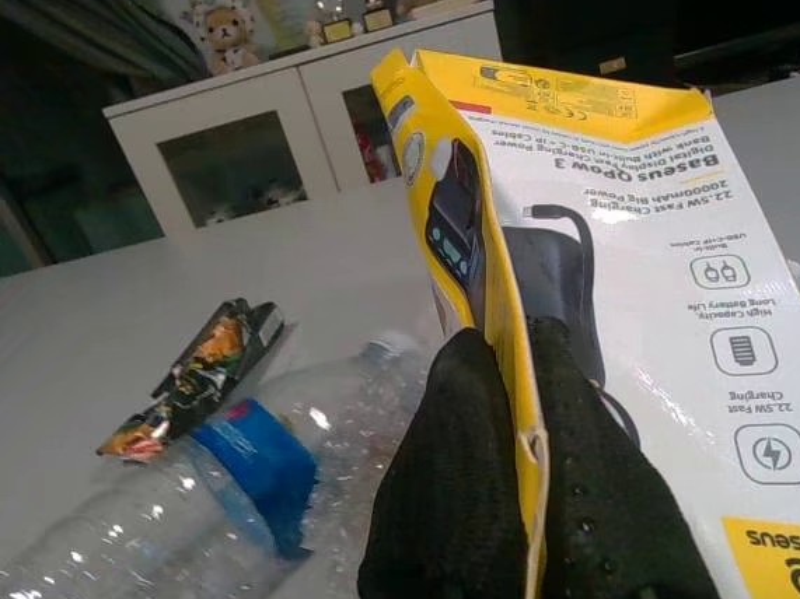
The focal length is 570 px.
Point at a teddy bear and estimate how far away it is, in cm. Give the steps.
Location: (222, 18)
Edges: (200, 37), (254, 22)
Size in the image = √((254 - 200)² + (37 - 22)²) = 56 px
Physical size ≈ 12.3 cm
Depth = focal length · physical size / size in the image = 570 · 12.3 / 56 = 125.2 cm
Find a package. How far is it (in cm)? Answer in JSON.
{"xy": [605, 186], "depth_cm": 16.0}
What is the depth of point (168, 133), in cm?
105.6
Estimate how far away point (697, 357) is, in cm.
12.2
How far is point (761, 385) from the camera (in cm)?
11.3
